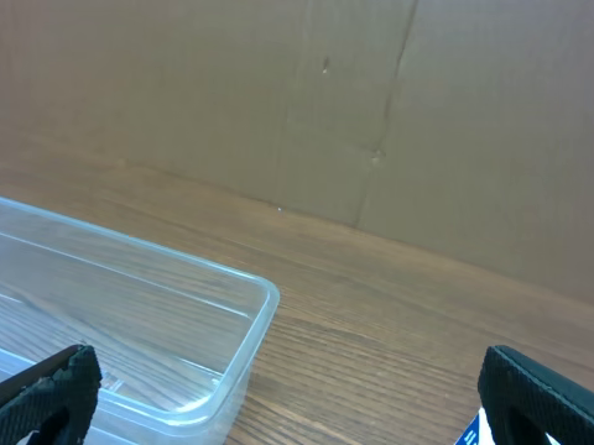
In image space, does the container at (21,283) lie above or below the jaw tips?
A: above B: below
A
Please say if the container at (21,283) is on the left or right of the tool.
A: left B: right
A
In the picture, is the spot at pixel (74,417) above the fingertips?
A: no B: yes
A
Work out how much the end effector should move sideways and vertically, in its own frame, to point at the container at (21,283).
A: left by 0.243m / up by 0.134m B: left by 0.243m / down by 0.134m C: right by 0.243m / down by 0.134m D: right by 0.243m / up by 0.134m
B
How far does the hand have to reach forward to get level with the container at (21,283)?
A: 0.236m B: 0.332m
A
